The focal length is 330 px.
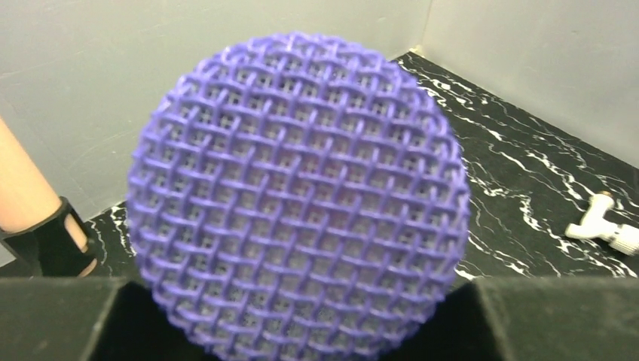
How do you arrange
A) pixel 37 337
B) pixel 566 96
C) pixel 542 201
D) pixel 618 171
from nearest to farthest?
pixel 37 337 < pixel 542 201 < pixel 618 171 < pixel 566 96

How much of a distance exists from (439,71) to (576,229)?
439 mm

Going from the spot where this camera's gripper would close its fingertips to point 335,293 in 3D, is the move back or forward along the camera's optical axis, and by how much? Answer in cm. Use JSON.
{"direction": "back", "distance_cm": 11.2}

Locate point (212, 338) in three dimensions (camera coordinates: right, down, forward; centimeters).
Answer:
(-0.9, 1.4, 3.0)

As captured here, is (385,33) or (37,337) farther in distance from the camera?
(385,33)

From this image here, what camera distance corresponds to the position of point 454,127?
2.058ft

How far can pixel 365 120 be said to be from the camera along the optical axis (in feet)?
0.123

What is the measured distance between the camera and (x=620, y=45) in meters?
0.532

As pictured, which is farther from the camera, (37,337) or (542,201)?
(542,201)

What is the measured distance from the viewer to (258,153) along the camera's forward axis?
0.038 metres

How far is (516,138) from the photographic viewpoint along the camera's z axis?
60.9 cm

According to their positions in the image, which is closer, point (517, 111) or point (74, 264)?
point (74, 264)

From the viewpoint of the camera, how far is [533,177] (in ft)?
1.801

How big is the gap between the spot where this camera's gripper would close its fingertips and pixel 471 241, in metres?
0.404

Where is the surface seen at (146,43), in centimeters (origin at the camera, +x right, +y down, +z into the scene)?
(-21.1, -17.8, 40.9)

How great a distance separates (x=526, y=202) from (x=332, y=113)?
0.586 m

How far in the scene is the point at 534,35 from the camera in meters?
0.618

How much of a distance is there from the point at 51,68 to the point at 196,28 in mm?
176

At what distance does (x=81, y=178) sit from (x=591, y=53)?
33.44 inches

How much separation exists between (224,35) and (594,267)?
0.618 metres

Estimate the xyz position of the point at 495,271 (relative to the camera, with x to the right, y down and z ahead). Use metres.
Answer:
(0.250, 0.120, 0.444)

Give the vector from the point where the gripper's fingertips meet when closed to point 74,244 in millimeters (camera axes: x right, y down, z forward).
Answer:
(-151, 21, 57)

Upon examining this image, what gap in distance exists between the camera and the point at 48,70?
35.9 cm

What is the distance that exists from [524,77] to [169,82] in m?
0.678

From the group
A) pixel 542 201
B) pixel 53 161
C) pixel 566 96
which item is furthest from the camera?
pixel 566 96

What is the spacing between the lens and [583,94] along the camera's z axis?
1.975ft

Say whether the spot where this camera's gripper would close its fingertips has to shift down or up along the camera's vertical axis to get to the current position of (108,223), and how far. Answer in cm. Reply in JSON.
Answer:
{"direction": "down", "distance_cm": 4.3}
